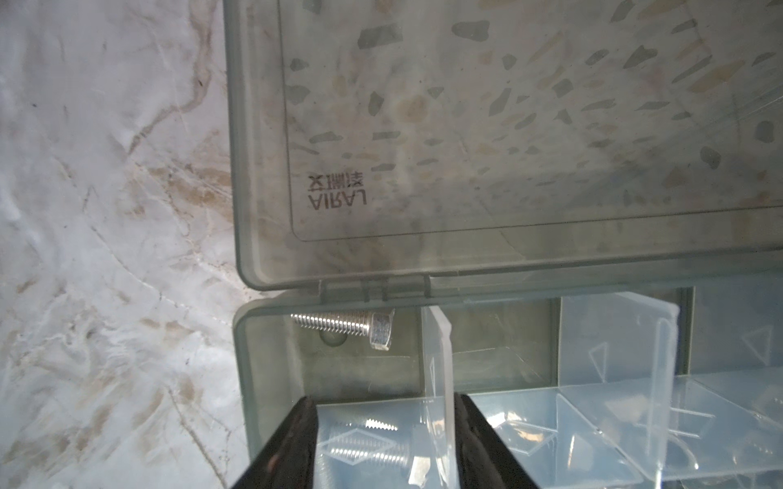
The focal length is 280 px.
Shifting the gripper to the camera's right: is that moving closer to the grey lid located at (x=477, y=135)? yes
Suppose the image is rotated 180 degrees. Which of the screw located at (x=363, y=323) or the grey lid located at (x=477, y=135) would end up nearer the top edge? the screw
